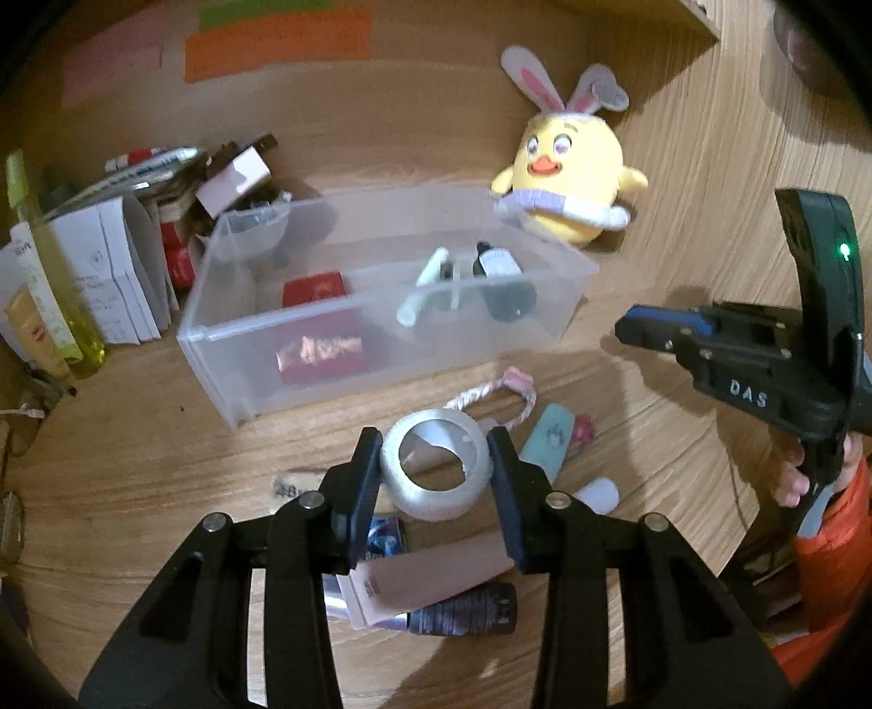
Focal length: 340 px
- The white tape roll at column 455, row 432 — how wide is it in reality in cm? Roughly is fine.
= 3
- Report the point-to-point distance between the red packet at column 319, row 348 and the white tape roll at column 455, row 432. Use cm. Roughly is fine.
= 9
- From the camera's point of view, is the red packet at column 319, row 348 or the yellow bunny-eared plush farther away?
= yellow bunny-eared plush
